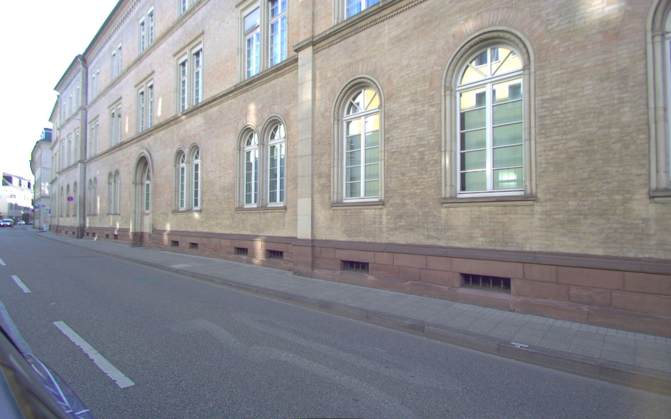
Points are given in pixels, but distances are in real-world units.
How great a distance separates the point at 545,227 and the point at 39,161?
70922 millimetres

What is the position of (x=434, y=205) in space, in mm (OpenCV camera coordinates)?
(1976, -46, 6586)

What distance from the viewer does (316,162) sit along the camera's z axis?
8810 mm

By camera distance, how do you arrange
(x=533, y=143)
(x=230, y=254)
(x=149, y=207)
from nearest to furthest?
(x=533, y=143), (x=230, y=254), (x=149, y=207)

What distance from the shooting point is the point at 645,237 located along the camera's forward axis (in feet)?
14.8

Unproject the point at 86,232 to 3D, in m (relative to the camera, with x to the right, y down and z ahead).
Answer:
(-18.66, 1.82, 26.65)

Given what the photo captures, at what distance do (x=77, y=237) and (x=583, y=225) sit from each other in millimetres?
32227

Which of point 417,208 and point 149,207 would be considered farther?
point 149,207

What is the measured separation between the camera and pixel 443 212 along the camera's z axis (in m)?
6.48

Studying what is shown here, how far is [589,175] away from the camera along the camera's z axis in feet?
16.2

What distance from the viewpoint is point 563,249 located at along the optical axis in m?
5.14

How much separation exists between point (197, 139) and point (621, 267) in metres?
13.8

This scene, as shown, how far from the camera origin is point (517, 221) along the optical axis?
18.3 feet

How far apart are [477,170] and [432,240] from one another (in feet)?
4.90

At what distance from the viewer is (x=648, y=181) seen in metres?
4.51

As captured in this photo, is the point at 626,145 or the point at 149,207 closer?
the point at 626,145

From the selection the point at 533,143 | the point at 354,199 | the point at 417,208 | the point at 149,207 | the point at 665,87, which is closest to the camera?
the point at 665,87

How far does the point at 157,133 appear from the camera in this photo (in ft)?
56.1

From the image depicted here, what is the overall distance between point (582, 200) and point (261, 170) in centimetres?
843

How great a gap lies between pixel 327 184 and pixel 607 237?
5.44 m

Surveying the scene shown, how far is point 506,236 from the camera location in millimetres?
5725

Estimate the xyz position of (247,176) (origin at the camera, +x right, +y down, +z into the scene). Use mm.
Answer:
(-2887, -1097, 12242)

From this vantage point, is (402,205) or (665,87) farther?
(402,205)
